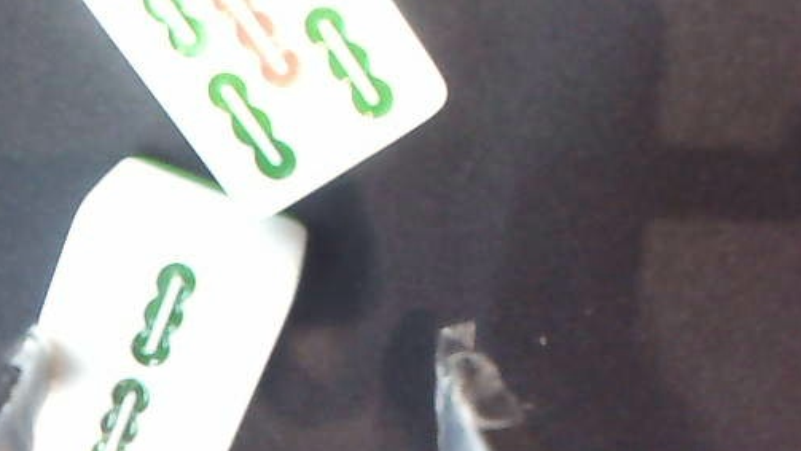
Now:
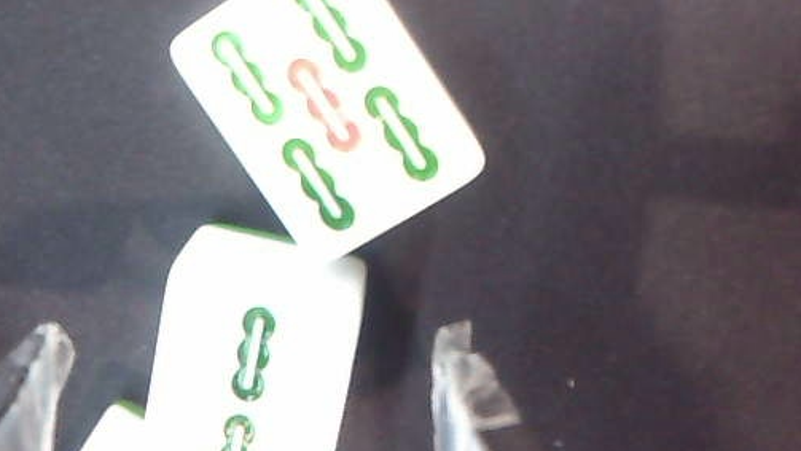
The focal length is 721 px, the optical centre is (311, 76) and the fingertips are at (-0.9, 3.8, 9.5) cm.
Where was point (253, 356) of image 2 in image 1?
[163, 316]
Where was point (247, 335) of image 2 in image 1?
[160, 293]
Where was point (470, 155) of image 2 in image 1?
[430, 86]
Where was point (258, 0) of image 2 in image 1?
out of view
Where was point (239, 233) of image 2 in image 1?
[161, 170]
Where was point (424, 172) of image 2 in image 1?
[376, 108]
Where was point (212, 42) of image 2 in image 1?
out of view
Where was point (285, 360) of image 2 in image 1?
[201, 324]
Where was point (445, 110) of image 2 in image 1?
[399, 33]
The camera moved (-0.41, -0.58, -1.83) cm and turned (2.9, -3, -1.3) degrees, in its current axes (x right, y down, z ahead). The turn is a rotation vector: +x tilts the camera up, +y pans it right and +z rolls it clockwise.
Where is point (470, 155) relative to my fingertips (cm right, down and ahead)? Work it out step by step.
In image 1: (430, 86)
Lens distortion: small
Corrected for the turn = (430, 86) rotated by (-2.9, 3, 1.3) degrees = (469, 126)
Parallax in y = 126 − 155 = -29 px
Pixels from centre = 126 − 76 = 50 px
Depth = (focal length × move down − pixels from centre × move ahead) / parallax = (721 × (-0.58) − 50 × (-1.83)) / (-29) = (-418.18 − (-91.5)) / (-29) = -326.68 / (-29) = 11.3 cm
Right of the camera = (x − centre x) × depth / focal length = (470 − 311) × 11.3 / 721 = 2.5 cm
Down from the camera = (y − centre y) × depth / focal length = (155 − 76) × 11.3 / 721 = 1.2 cm
From the fingertips = (right, down, depth) − fingertips = (2.5, 1.2, 11.3) − (-0.9, 3.8, 9.5) = (3.4, -2.6, 1.8) cm
Would closing now pinch that exact spot? no
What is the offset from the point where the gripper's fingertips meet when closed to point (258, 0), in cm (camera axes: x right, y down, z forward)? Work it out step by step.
In image 1: out of view, so can't triangulate
Depth by eye ≈ 11.2 cm
Right of the camera = (x − centre x) × depth / focal length = (258 − 311) × 11.2 / 721 = -0.8 cm
Down from the camera = (y − centre y) × depth / focal length = (0 − 76) × 11.2 / 721 = -1.2 cm
From the fingertips = (right, down, depth) − fingertips = (-0.8, -1.2, 11.2) − (-0.9, 3.8, 9.5) = (0.1, -5.0, 1.7) cm
Would closing now pinch that exact spot? no
